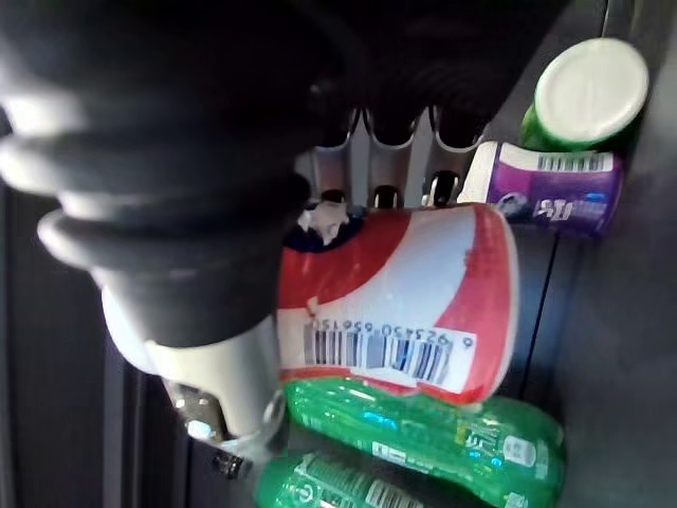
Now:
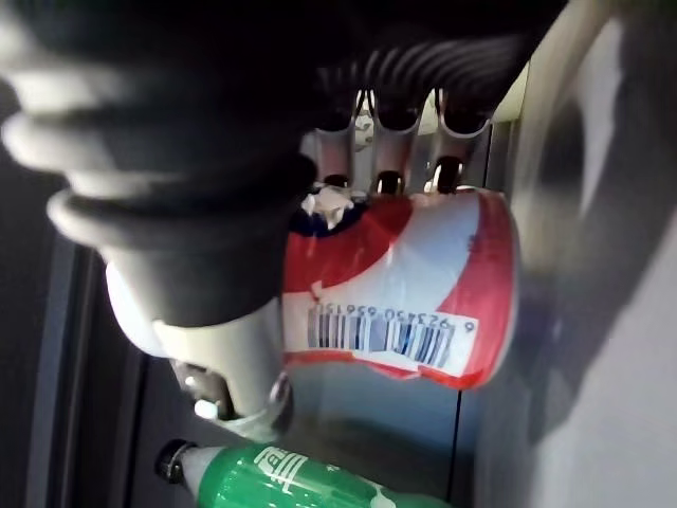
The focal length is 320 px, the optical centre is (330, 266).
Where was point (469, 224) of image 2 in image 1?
moved
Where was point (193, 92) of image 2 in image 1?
on the gripper
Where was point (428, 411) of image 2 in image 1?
hidden
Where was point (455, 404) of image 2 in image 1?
[532, 328]
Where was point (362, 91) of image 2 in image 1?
on the gripper
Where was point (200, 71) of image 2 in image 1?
on the gripper
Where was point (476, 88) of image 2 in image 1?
on the gripper
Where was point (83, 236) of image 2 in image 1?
on the gripper
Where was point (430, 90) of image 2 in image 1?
on the gripper
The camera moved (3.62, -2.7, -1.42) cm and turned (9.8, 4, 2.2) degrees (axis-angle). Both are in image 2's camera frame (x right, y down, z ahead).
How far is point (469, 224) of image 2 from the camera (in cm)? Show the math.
In image 1: it moved, so can't triangulate
Depth ≈ 9.6 cm
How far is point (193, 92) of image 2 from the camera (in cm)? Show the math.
In image 1: it moves with the camera, so can't triangulate
Depth ≈ 4.1 cm
